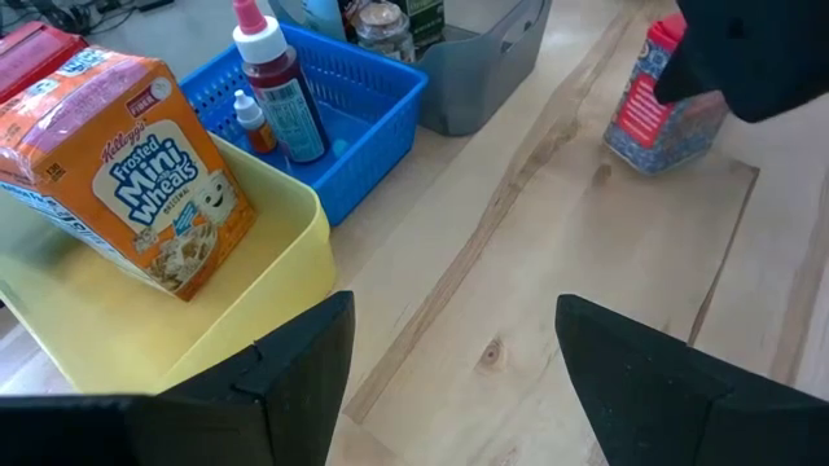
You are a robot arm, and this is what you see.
Would it be wrong to say the gripper is to the left of the red-filled squeeze bottle near (279, 91) in the wrist camera image?
A: no
B: yes
B
For someone standing behind the camera and looking the same way, is the yellow tray near (196, 317) to their left or right?
A: right
B: left
B
The tin near (656, 108) lands on which side, left or right, if the image is flipped side-to-side?
A: left
B: right
A
Turning the photo 90 degrees so its right edge becomes the bottom, would the small dropper near (249, 118) be above or below the gripper?
A: below
B: above
B
